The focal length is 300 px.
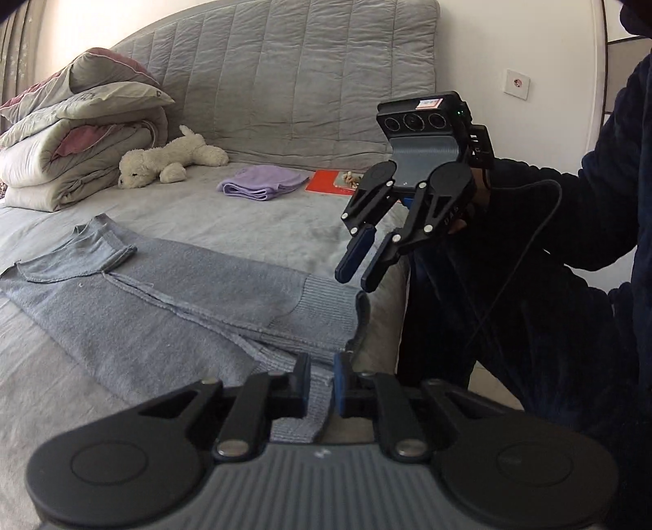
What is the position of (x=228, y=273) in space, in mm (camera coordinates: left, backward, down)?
(109, -346, -15)

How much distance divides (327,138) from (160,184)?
483 mm

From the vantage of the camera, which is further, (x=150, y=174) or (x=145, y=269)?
(x=150, y=174)

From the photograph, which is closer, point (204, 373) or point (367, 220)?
point (204, 373)

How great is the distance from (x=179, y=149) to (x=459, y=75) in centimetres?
90.2

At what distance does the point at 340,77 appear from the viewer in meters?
0.734

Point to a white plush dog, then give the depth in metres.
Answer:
[171, 159], 0.729 metres

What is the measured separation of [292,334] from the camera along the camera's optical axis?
0.268 m

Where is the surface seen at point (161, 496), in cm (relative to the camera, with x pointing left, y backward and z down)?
(3.0, -4.1, 3.9)

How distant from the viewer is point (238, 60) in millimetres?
785

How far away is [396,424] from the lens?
0.071 metres

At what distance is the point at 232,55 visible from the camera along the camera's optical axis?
783mm

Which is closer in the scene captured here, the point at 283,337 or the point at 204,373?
the point at 204,373

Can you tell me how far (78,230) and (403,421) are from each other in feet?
2.048

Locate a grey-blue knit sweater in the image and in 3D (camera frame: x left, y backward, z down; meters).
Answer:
(163, 306), at (0.162, -0.283, 0.020)

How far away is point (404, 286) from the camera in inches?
16.08

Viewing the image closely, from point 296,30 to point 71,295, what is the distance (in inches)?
37.94

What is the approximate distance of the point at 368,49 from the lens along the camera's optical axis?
689 millimetres

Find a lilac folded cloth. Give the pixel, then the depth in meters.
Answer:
(263, 184), 0.644 meters

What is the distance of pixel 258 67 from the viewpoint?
78.0 cm
